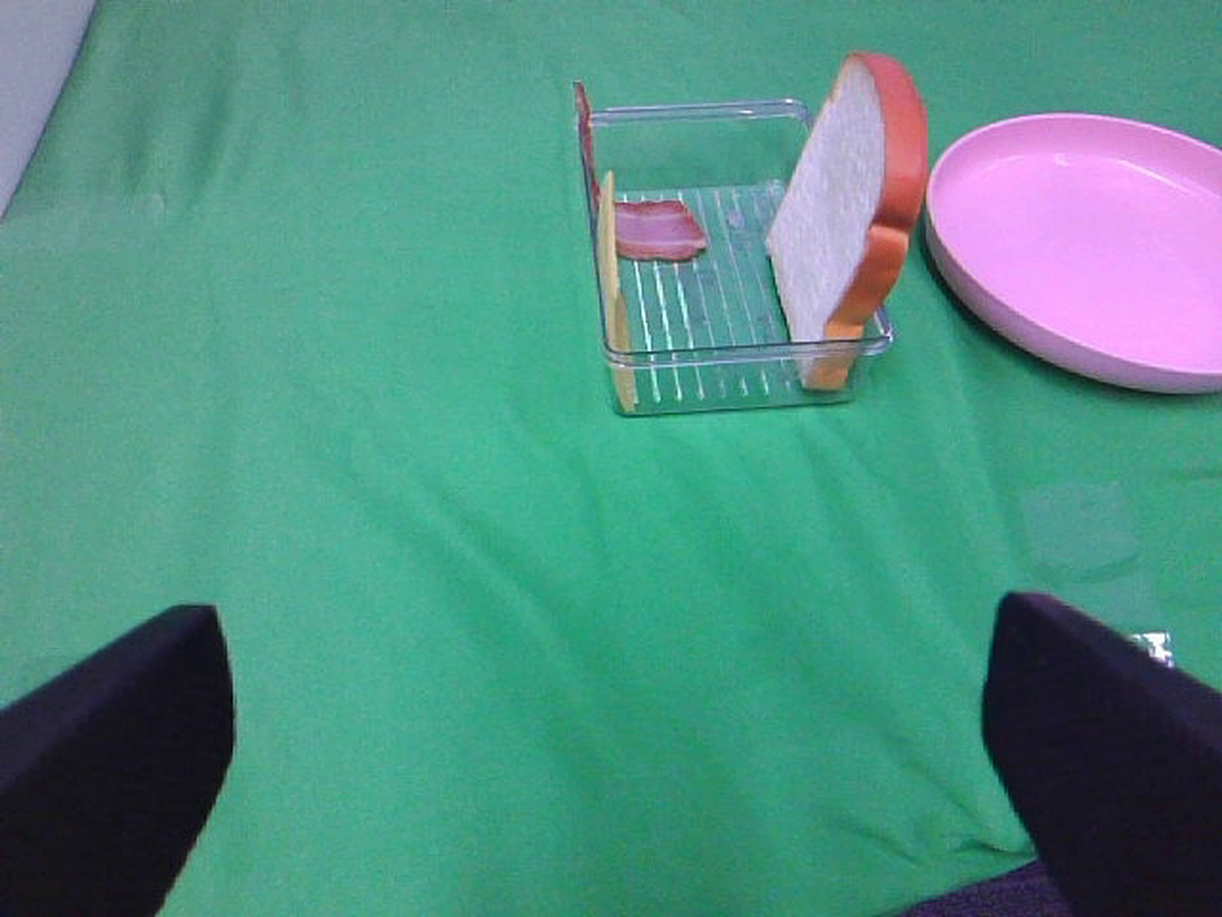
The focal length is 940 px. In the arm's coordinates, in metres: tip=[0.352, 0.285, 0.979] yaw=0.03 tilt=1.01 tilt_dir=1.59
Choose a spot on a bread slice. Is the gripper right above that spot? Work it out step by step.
Bread slice: at (850, 209)
Where the gripper would land: below the image
Error right in the image ≈ 0.113 m
Error up in the image ≈ 0.278 m
Image right, in the arm's axes = (cos(yaw), sin(yaw)) = (cos(0.03), sin(0.03)) = (1.000, 0.030)
Image up, in the arm's axes = (-sin(yaw), cos(yaw)) = (-0.030, 1.000)
Move = error right × image right + error up × image up = 0.113 × (1.000, 0.030) + 0.278 × (-0.030, 1.000) = (0.105, 0.281) m
New position = tip + move = (0.352, 0.285) + (0.105, 0.281) = (0.457, 0.566) m
Distance to move = √(0.105² + 0.281²) = 0.300 m
Lined up (within 0.02 m)? 0.300 ≥ 0.02, so no
